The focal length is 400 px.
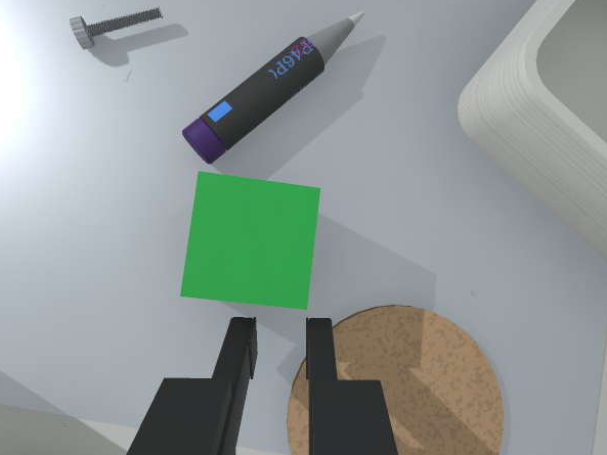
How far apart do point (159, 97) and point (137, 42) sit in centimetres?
2.7

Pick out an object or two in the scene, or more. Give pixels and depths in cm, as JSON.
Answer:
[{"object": "cube", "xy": [251, 241], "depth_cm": 13.4}, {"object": "coaster", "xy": [418, 387], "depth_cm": 17.5}, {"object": "marker", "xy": [265, 91], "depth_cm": 16.4}, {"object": "bolt", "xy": [110, 26], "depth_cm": 16.7}]

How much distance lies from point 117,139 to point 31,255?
0.06 meters

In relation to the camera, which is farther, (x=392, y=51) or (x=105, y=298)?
(x=392, y=51)

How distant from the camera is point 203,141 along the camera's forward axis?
15.8cm

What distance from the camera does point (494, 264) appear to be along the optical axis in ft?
0.62

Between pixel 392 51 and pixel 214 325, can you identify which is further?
pixel 392 51

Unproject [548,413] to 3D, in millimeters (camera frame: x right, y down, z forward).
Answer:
(112, 86, 187)

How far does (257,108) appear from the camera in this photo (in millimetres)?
164

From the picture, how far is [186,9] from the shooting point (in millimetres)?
180

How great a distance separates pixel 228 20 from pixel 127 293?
0.13m

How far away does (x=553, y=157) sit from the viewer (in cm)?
16.6

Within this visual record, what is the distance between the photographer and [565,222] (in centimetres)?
19.5

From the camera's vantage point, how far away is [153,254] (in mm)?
169

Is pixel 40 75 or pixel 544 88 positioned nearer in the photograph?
pixel 544 88

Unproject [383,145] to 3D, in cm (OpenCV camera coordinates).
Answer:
(3.7, -3.8, 18.7)

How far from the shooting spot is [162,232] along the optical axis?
0.17 m

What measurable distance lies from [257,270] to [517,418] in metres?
0.14
